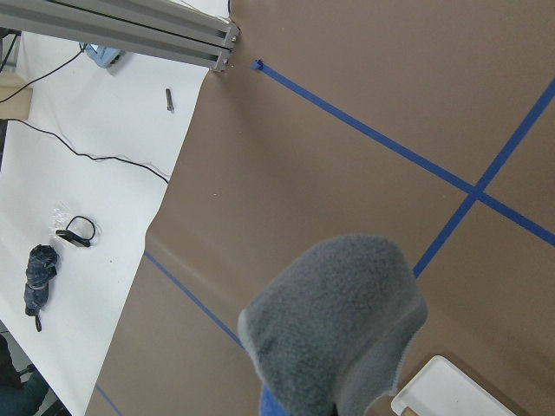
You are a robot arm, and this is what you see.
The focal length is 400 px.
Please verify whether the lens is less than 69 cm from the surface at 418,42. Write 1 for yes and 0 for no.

1

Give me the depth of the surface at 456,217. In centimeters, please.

45.5

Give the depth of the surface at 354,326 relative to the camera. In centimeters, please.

14.9

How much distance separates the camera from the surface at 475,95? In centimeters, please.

42.6

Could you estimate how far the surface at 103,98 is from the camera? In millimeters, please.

896

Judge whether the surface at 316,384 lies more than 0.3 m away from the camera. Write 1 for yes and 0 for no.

0

